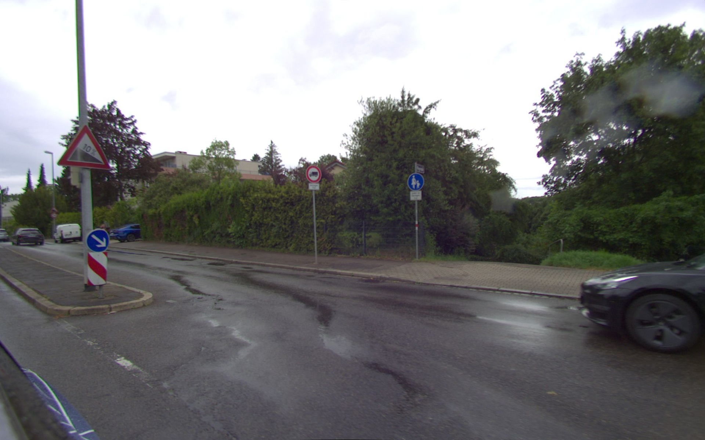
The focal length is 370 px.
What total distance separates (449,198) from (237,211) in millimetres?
10370

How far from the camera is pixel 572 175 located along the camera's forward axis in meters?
22.5

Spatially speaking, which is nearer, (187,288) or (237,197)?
(237,197)

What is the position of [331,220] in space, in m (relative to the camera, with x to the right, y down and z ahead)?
(-0.60, 0.05, 14.61)

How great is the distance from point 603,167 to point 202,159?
41.0m

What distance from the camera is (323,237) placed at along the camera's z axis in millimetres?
14674

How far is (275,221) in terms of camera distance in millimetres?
16712

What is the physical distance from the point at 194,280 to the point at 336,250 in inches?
464

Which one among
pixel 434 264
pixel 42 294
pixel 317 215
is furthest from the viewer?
pixel 317 215

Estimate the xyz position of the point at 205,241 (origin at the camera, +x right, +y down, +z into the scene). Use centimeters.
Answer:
(-836, 128, 2170)

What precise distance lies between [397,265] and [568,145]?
1504 cm

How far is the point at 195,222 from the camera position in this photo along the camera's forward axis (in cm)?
2116

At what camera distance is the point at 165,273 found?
11.6 meters

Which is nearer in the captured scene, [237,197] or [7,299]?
[7,299]

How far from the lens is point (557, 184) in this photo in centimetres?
2124

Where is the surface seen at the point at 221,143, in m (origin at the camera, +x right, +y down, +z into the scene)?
(-15.63, -9.10, 45.55)

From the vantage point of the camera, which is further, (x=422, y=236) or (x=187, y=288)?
(x=187, y=288)

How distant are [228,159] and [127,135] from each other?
485 inches

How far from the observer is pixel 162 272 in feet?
38.5

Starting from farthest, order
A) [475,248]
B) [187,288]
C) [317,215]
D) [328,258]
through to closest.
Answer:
[187,288]
[475,248]
[317,215]
[328,258]

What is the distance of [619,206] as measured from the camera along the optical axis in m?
19.6

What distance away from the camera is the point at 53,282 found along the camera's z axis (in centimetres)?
886

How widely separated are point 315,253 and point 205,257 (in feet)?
16.9
